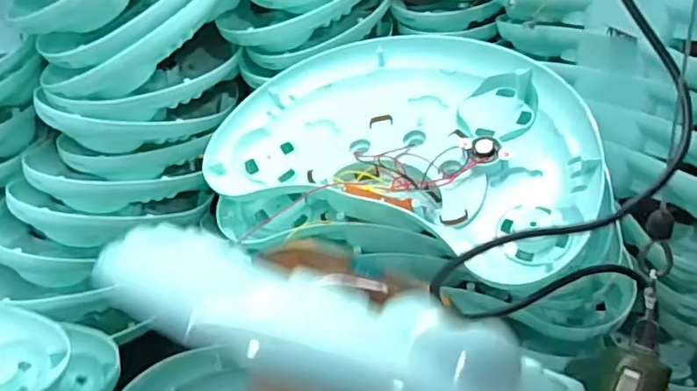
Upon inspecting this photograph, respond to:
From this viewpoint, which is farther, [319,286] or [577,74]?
[577,74]

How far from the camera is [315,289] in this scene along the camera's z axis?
0.308m

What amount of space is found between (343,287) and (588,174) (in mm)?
239

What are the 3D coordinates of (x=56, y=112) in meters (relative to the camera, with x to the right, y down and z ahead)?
(-0.251, -0.071, 0.511)

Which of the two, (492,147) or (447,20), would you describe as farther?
(447,20)

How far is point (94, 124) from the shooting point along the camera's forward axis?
52.3 centimetres

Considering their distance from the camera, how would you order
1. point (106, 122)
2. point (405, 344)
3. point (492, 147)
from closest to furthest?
point (405, 344), point (492, 147), point (106, 122)

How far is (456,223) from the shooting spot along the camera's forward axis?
467mm

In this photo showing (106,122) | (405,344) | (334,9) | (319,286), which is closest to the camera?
(405,344)

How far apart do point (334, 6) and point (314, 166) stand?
0.557 feet

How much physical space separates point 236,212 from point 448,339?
0.318 m

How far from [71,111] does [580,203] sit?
425 mm

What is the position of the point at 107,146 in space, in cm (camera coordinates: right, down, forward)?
(-21.9, -4.4, 53.9)

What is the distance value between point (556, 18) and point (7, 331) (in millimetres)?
592

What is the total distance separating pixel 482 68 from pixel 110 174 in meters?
0.365

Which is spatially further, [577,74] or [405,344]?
[577,74]

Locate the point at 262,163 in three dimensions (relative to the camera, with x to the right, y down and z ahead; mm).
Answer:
(-80, -30, 553)

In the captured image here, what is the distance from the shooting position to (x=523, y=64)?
1.694 ft

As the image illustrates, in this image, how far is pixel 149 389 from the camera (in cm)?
46.2

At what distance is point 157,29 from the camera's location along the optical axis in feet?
1.662

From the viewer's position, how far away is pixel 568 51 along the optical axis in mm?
620

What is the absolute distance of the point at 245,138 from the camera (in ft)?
1.849

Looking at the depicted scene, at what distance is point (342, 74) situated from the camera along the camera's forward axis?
583mm
